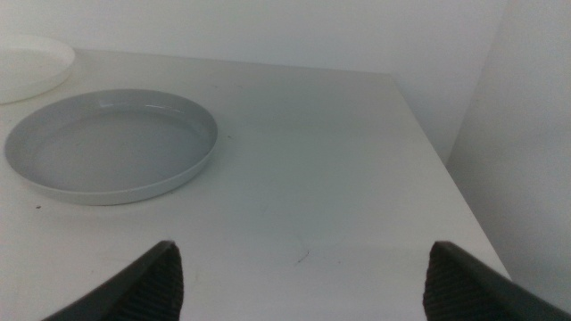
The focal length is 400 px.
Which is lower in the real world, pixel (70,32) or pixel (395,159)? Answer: pixel (395,159)
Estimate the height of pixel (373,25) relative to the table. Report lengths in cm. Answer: 7.1
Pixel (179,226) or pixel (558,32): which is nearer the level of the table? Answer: pixel (179,226)
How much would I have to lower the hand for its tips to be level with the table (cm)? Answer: 14.2
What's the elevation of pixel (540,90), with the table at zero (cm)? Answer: 4.9
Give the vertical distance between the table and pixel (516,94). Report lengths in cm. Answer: 2.4
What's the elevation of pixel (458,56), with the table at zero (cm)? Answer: 3.4
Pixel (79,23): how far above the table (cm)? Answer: 3.7
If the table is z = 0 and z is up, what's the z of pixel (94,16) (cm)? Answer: 4.8
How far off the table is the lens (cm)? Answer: 23.4
